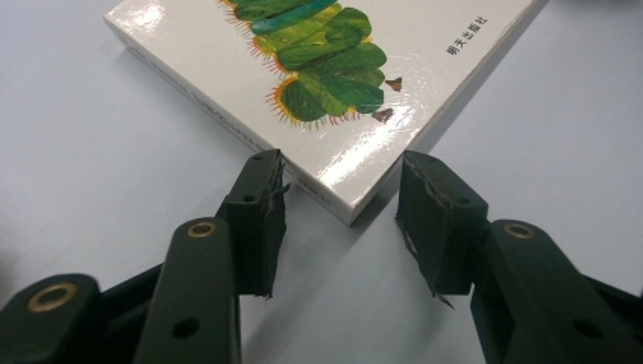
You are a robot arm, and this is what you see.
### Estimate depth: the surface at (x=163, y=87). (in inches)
5.3 inches.

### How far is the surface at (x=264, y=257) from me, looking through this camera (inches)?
3.0 inches.

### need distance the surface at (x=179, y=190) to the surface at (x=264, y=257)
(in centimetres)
5.8 centimetres.

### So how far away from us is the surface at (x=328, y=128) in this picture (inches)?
3.9 inches.

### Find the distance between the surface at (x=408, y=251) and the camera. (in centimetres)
10.6 centimetres.

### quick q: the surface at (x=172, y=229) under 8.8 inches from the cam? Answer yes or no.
Yes.

